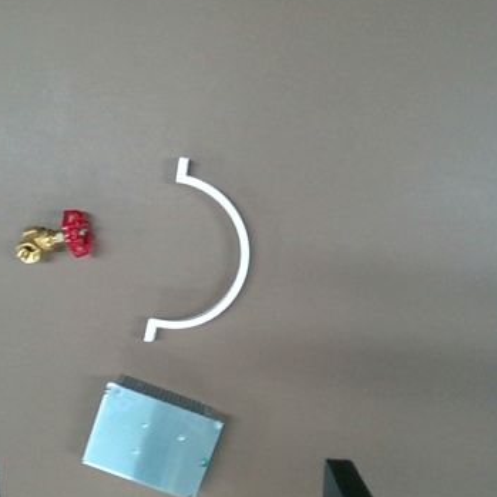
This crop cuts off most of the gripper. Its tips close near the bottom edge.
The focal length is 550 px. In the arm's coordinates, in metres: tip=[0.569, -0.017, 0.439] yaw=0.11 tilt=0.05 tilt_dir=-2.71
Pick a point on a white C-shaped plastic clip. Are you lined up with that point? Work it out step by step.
White C-shaped plastic clip: at (182, 178)
Going straight down, the gripper lands at: (206, 295)
Offset right in the image: about -0.021 m
Offset up in the image: about 0.125 m
Image right, in the arm's axes = (cos(yaw), sin(yaw)) = (cos(0.11), sin(0.11)) = (0.994, 0.110)
Image up, in the arm's axes = (-sin(yaw), cos(yaw)) = (-0.110, 0.994)
Move = offset right * image right + offset up * image up = -0.021 * (0.994, 0.110) + 0.125 * (-0.110, 0.994) = (-0.035, 0.122) m
Goal = tip + move = (0.569, -0.017) + (-0.035, 0.122) = (0.534, 0.105) m
Distance to move = sqrt((-0.035)^2 + 0.122^2) = 0.127 m
Lined up (within 0.02 m)? 0.127 >= 0.02, so no
